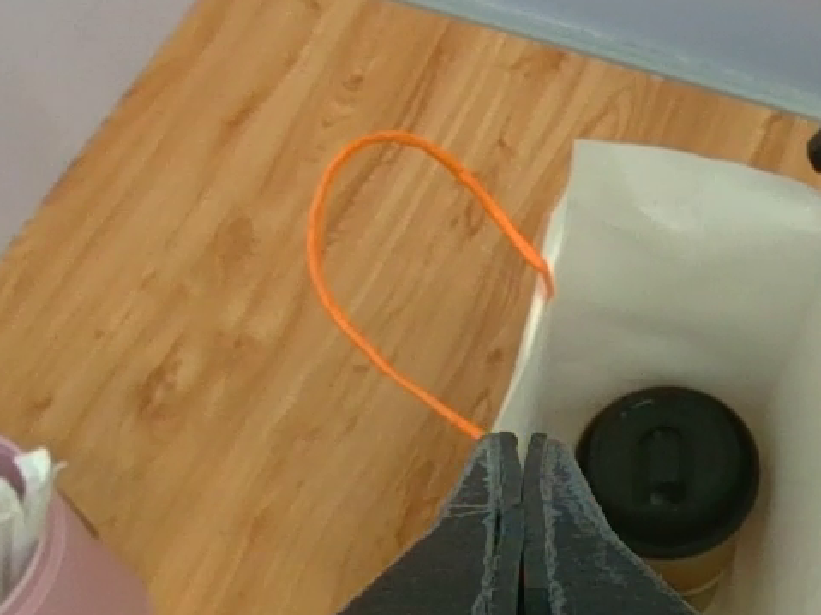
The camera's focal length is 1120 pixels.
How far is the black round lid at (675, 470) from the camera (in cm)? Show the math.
True size ≈ 8.4 cm
Opposite edges: (636, 392), (714, 547)
Size in pixels = √((714 - 636)² + (547 - 392)²) = 174 px
Distance from the camera = focal length × true size / size in pixels = 1120 × 8.4 / 174 = 54.1 cm
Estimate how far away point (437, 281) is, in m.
0.725
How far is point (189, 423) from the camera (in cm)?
67.3
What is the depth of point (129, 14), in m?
0.787
